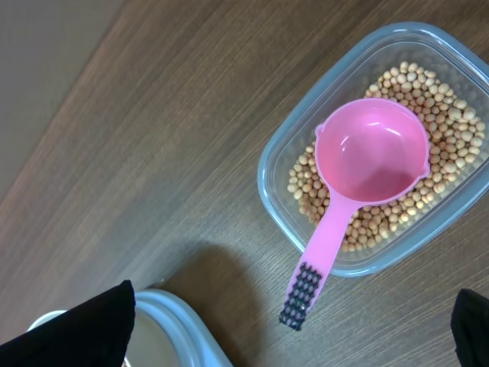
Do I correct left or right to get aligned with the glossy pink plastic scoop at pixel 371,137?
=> right
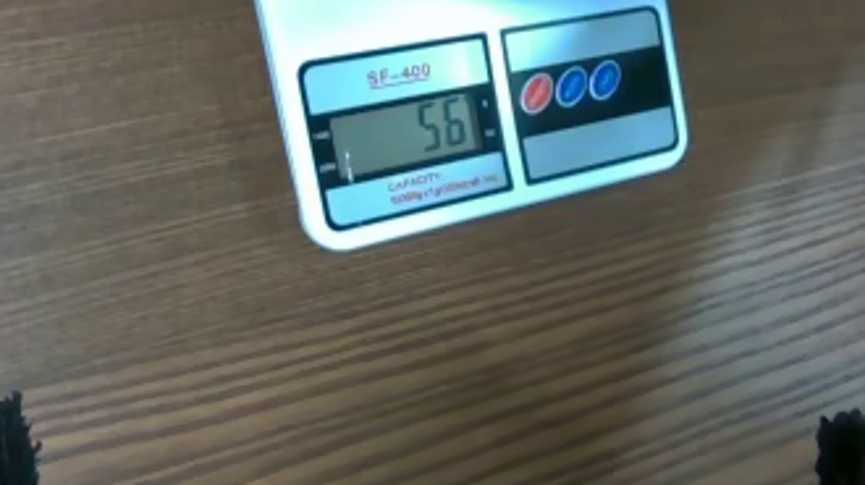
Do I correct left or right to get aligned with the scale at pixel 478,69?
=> right
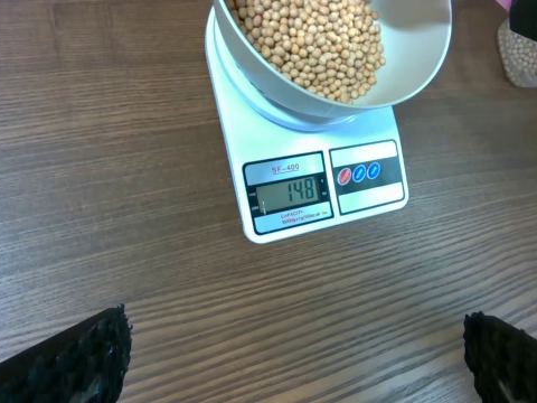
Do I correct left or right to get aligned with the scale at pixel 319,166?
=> right
